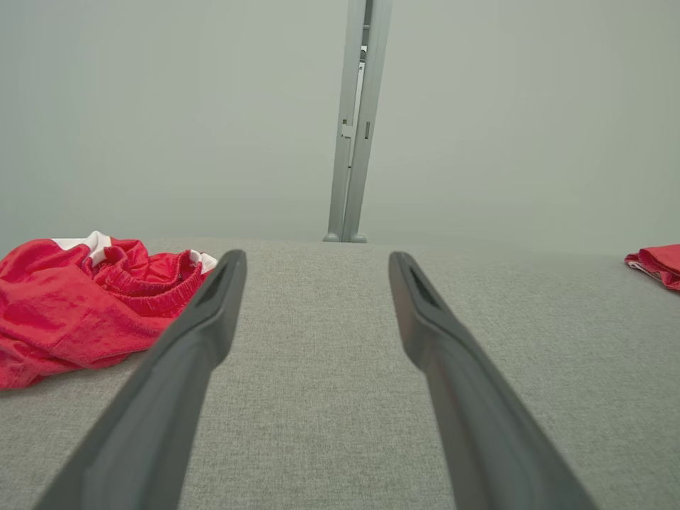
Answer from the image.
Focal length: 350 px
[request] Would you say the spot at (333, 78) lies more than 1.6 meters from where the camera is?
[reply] no
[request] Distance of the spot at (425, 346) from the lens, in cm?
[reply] 8.3 centimeters
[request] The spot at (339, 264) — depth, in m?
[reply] 0.437 meters
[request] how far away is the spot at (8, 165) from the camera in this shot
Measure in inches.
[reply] 25.4 inches
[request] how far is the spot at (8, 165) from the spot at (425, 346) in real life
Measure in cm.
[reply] 94.3 centimeters
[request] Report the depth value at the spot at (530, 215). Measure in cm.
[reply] 89.8 centimeters
